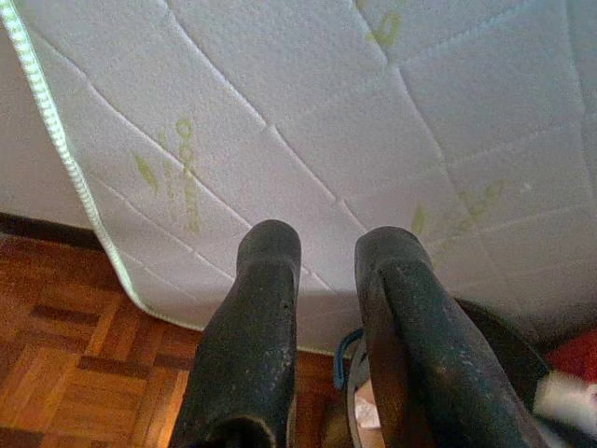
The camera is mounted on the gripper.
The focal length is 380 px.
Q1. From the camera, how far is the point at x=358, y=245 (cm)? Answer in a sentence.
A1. That's 10.1 cm.

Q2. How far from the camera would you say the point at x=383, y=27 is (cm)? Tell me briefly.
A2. 24.5 cm or so.

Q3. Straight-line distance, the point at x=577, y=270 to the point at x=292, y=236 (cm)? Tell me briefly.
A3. Roughly 47.5 cm.

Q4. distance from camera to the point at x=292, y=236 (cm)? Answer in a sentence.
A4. That's 9.7 cm.

